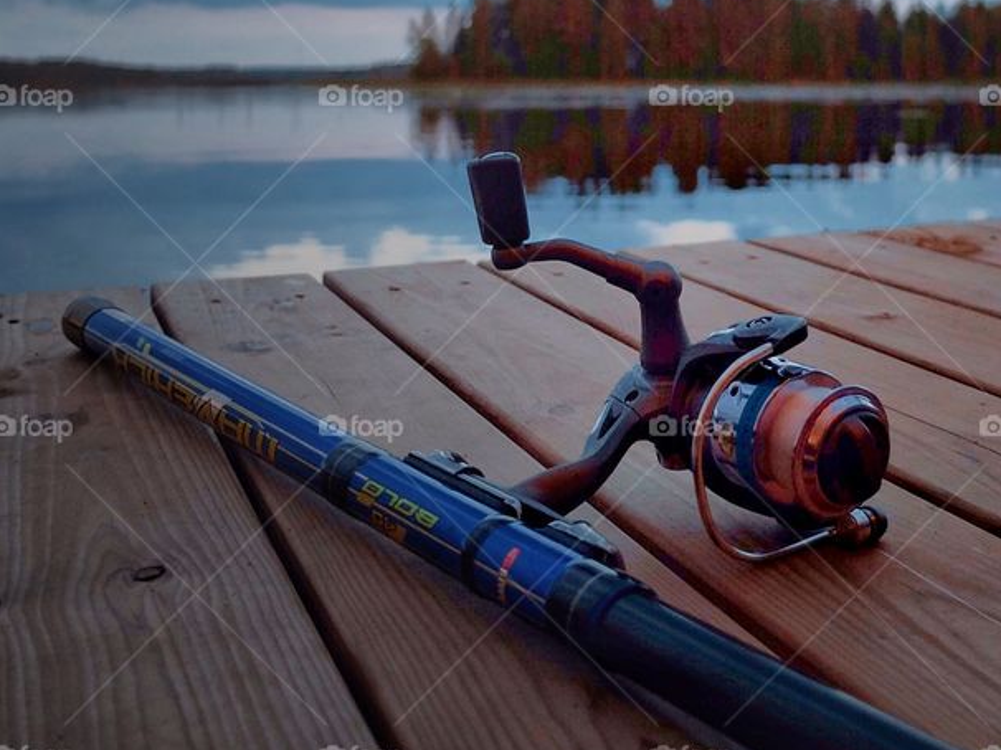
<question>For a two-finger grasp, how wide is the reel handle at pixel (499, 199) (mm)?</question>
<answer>16</answer>
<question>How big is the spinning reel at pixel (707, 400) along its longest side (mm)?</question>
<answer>154</answer>
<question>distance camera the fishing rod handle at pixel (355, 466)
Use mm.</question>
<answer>445</answer>
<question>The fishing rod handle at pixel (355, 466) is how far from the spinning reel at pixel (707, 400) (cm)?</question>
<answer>10.4</answer>
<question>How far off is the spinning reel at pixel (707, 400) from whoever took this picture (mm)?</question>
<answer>427</answer>
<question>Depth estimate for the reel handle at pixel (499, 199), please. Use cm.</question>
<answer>45.9</answer>
